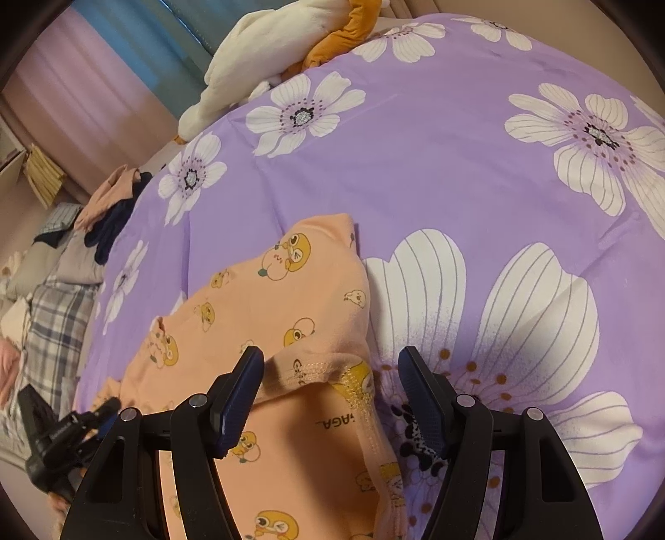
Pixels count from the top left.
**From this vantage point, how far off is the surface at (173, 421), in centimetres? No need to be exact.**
6

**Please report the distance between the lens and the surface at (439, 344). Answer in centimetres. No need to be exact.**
13

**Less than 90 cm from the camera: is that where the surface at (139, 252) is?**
yes

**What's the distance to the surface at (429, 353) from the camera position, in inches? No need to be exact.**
5

